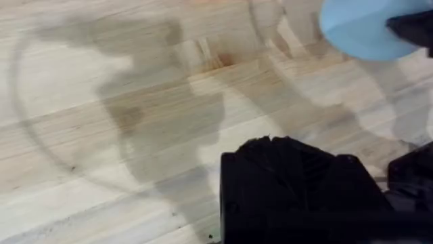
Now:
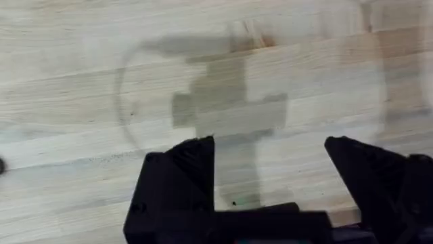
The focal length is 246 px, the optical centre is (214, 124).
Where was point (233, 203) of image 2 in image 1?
[210, 236]
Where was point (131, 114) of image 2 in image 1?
[72, 167]
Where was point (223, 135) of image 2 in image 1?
[190, 169]
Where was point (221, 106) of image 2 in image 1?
[183, 138]
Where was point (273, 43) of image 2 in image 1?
[231, 62]
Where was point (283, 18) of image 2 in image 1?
[238, 33]
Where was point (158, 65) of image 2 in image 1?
[99, 103]
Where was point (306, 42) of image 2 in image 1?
[264, 57]
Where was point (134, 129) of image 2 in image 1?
[79, 185]
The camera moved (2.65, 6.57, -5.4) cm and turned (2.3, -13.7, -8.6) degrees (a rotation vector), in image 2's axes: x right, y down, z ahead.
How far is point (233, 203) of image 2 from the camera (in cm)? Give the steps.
In image 1: (210, 236)
Lens distortion: small
With the camera's turn undone = (210, 236) rotated by (-2.3, 13.7, 8.6) degrees = (252, 253)
Disparity in y = 253 - 203 = 50 px
Pixels from centre = 253 - 124 = 129 px
Depth = (focal length × move down - pixels from centre × move ahead) / disparity = (246 × 6.57 - 129 × (-5.4)) / 50 = (1616.22 - (-696.6)) / 50 = 2312.82 / 50 = 46.3 cm
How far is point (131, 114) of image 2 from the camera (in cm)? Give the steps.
In image 1: (72, 167)
Lens distortion: small
With the camera's turn undone = (72, 167) rotated by (-2.3, 13.7, 8.6) degrees = (136, 157)
Disparity in y = 157 - 114 = 43 px
Pixels from centre = 157 - 124 = 33 px
Depth = (focal length × move down - pixels from centre × move ahead) / disparity = (246 × 6.57 - 33 × (-5.4)) / 43 = (1616.22 - (-178.2)) / 43 = 1794.42 / 43 = 41.7 cm
